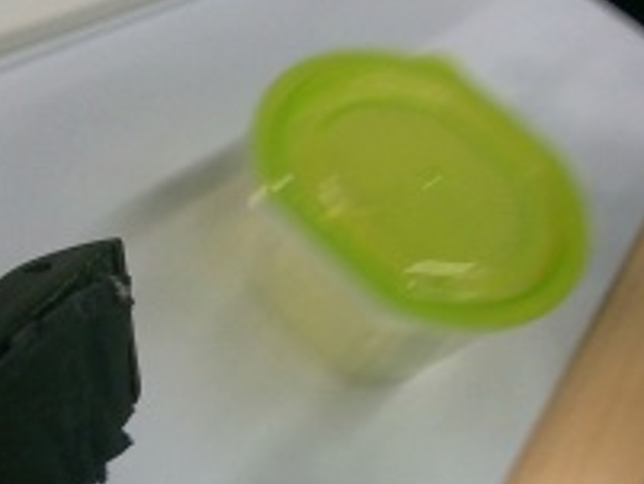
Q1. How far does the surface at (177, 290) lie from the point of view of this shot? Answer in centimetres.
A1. 22.4 cm

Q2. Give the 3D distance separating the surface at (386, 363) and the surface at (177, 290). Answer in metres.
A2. 0.070 m

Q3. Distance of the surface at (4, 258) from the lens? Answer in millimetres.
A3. 213 mm

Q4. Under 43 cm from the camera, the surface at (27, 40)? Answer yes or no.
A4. Yes

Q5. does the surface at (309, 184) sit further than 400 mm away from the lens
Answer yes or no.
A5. No

